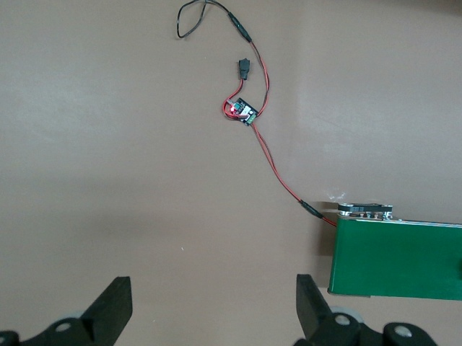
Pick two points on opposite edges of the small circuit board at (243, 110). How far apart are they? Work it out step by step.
Real span ≈ 5.1 cm
Opposite edges: (234, 103), (254, 120)
Span in the image = √((254 − 234)² + (120 − 103)²) = 26 px
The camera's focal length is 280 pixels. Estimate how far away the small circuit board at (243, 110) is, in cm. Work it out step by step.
Distance from the camera = focal length × real span ÷ span in the image = 280 × 5.1 ÷ 26 = 54.9 cm
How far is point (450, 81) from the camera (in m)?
0.576
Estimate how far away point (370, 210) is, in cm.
54.5
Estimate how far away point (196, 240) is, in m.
0.586
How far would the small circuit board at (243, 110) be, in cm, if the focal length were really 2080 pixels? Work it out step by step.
Distance from the camera = focal length × real span ÷ span in the image = 2080 × 5.1 ÷ 26 = 408.0 cm
